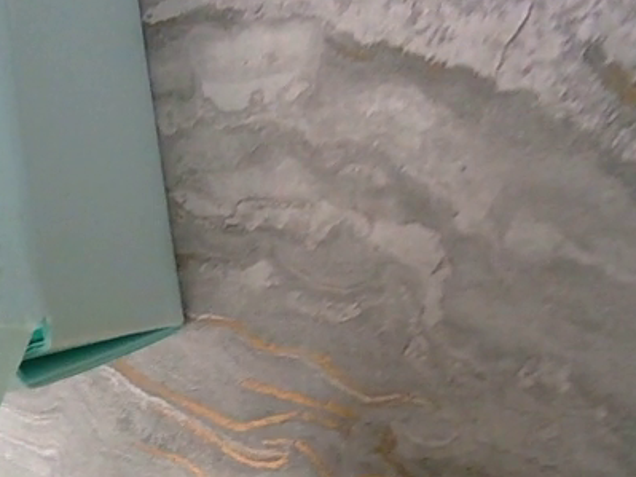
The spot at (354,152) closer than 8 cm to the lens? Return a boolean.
false
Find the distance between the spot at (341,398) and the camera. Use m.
0.107 m
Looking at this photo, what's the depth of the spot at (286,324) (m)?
0.111 m
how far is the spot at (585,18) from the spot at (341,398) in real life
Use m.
0.071 m
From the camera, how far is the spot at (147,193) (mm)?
113 mm
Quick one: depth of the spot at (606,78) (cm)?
9.5 cm
